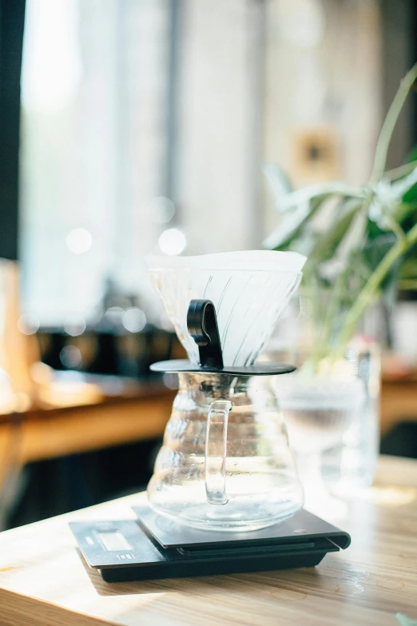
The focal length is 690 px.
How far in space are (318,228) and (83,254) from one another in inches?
76.1

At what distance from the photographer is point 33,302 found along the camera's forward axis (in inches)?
105

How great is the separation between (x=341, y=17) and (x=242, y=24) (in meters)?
0.78

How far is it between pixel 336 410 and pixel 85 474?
1.54 m

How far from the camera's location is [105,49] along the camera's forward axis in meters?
3.00

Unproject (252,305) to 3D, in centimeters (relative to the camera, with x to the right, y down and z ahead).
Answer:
(4, -1, 63)

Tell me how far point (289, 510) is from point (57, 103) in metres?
2.48

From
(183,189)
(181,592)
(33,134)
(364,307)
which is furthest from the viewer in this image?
(183,189)

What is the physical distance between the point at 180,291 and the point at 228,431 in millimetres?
133

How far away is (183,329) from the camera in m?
0.66

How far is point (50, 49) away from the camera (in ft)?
8.81

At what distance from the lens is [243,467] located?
0.60 metres

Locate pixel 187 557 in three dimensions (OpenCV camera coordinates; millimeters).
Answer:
(-17, 197, 560)

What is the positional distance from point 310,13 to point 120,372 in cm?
186

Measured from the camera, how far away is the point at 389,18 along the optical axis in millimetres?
4180

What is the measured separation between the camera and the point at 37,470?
2.10 m

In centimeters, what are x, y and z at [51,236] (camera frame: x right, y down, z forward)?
(-62, -30, 274)

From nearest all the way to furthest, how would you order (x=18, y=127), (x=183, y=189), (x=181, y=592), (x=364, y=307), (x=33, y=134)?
1. (x=181, y=592)
2. (x=364, y=307)
3. (x=18, y=127)
4. (x=33, y=134)
5. (x=183, y=189)

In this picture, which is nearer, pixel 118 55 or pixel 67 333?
pixel 67 333

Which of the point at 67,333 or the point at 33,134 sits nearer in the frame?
the point at 67,333

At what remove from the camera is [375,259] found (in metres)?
0.93

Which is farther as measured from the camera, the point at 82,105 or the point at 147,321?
the point at 82,105

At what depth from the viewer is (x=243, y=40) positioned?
143 inches
